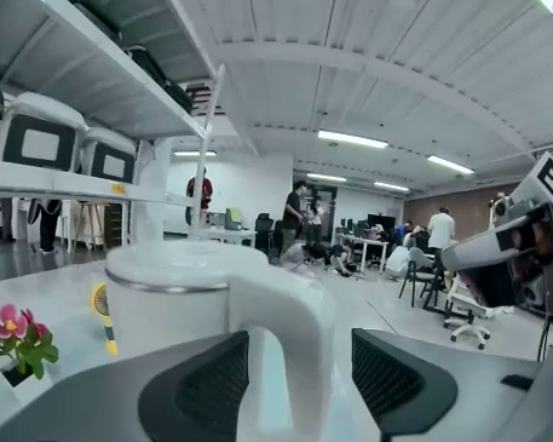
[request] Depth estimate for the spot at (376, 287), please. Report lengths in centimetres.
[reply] 279.4 cm.
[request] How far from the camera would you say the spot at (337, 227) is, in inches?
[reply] 182.4 in.
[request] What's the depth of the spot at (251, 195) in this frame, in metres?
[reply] 4.807 m.
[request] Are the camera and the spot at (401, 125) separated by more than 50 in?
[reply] Yes.
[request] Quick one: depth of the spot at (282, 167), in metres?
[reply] 4.713 m.
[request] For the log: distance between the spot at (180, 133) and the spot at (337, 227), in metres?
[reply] 4.252 m.
